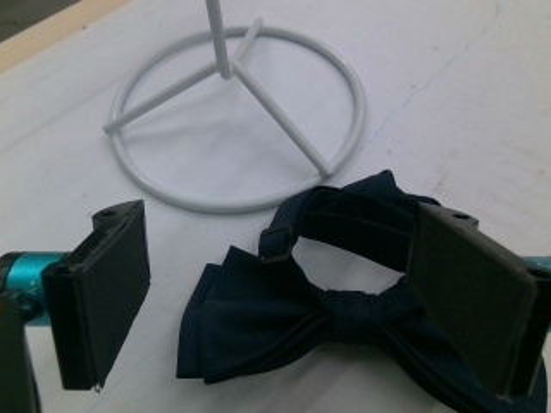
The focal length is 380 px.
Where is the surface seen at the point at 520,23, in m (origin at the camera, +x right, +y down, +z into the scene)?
(0.149, -0.112, 0.241)

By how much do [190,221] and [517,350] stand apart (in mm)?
131

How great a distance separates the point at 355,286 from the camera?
0.154m

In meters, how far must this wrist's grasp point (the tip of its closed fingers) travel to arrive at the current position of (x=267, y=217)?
0.056

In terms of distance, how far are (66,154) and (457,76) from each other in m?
0.219

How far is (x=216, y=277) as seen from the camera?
148 millimetres

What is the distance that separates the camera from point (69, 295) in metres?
0.066

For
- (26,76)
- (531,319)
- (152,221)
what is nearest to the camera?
(531,319)

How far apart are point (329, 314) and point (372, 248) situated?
3.0 centimetres

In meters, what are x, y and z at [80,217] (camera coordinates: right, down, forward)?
(-0.093, 0.005, 0.170)

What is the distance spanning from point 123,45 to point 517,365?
25.7 centimetres

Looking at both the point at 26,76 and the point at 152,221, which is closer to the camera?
the point at 152,221

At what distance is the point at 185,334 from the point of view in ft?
0.419

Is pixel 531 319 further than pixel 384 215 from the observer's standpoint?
No

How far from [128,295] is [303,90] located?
0.529 feet

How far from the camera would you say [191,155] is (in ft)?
0.619

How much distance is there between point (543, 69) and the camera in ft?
0.720

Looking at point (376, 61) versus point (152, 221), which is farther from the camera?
point (376, 61)

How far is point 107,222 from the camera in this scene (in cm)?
8.7

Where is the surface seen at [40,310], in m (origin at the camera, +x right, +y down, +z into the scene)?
(-0.047, 0.021, 0.071)

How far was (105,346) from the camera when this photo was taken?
7.4 centimetres

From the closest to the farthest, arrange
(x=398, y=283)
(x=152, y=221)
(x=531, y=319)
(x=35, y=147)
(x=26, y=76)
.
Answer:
(x=531, y=319) < (x=398, y=283) < (x=152, y=221) < (x=35, y=147) < (x=26, y=76)

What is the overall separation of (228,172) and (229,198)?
0.051 feet

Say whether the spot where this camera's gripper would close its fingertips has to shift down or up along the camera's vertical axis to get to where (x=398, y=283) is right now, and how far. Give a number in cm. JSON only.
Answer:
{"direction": "down", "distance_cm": 2.1}

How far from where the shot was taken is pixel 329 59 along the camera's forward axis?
22.5 centimetres

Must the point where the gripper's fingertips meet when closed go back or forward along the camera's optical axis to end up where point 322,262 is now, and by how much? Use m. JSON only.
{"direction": "forward", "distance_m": 0.045}

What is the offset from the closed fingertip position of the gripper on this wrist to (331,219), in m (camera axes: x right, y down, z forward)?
(0.022, -0.003, 0.030)
